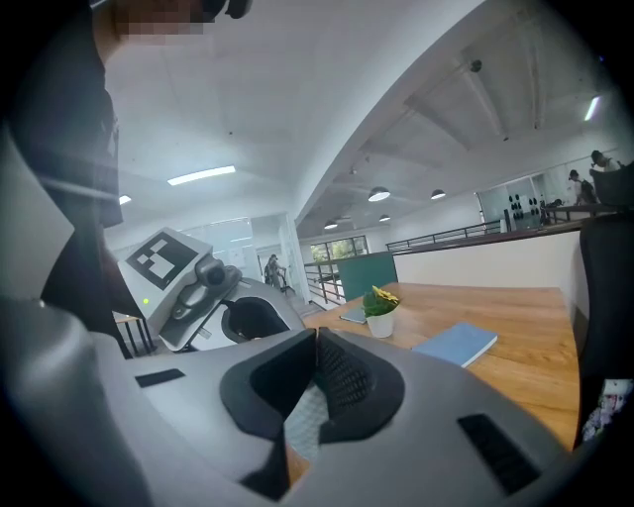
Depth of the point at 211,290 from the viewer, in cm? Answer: 12.3 cm.
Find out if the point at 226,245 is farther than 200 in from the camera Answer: No.
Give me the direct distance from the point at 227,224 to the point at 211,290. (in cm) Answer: 365.4 cm.
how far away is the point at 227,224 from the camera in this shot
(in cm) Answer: 309.5 cm.
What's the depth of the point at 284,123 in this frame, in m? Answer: 1.984 m.
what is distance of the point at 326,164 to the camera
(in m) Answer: 1.764 m.
